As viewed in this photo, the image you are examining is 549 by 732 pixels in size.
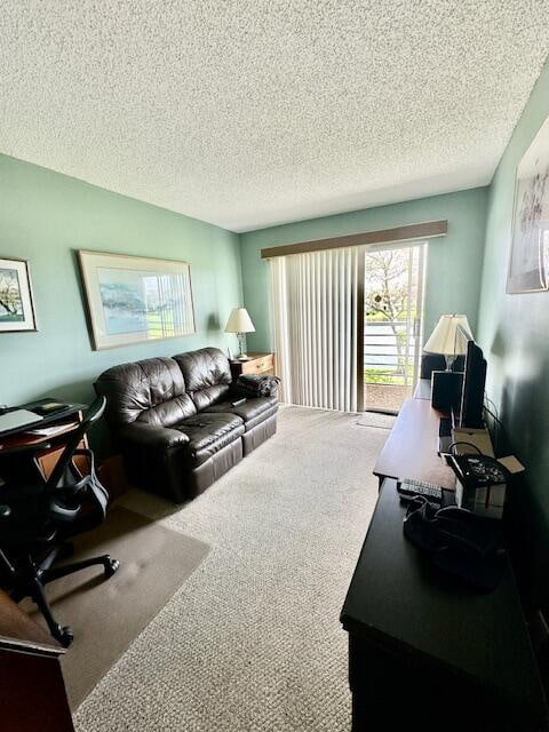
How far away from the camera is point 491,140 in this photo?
1.97 m

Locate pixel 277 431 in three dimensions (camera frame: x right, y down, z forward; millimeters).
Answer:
(34, 773, 3381)

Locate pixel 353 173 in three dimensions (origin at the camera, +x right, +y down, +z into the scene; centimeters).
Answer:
(67, -163, 243)

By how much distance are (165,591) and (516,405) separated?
2.05 m

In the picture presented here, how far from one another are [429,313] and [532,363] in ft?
7.07

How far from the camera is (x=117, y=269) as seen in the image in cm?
265

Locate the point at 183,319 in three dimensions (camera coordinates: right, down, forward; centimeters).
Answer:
(-107, -54, 338)

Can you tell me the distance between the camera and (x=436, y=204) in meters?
3.03

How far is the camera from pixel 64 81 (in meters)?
1.32

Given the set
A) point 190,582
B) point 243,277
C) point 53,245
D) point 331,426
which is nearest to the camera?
point 190,582

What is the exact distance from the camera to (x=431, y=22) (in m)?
1.11

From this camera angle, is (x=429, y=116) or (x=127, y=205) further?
(x=127, y=205)

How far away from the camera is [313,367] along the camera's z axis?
4008mm

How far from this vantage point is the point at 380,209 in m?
3.26

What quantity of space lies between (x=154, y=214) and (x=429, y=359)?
317cm

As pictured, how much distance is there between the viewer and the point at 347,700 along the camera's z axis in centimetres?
106

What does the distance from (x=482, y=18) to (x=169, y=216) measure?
2.87 m

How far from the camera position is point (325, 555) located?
1.69 metres

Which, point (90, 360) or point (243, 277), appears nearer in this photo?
point (90, 360)

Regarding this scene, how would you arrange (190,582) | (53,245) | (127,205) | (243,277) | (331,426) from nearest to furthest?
(190,582)
(53,245)
(127,205)
(331,426)
(243,277)

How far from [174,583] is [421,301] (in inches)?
135

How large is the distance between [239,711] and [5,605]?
0.89m

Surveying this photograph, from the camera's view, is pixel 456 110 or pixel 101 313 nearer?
pixel 456 110
